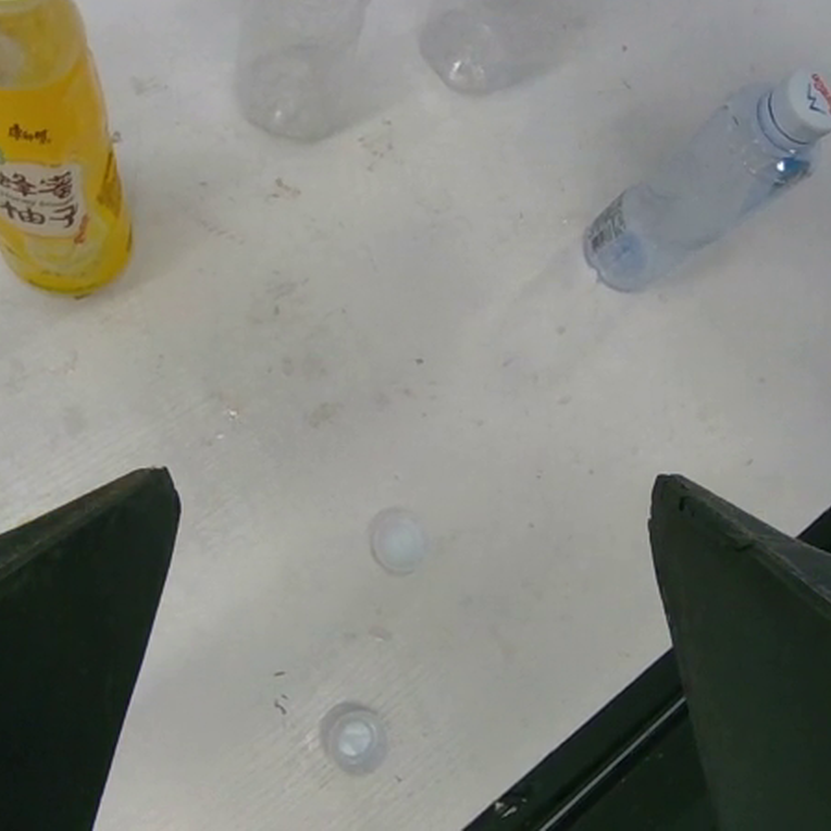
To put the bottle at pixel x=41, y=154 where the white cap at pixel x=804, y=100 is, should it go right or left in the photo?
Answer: right
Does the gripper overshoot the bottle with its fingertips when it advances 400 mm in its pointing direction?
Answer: yes
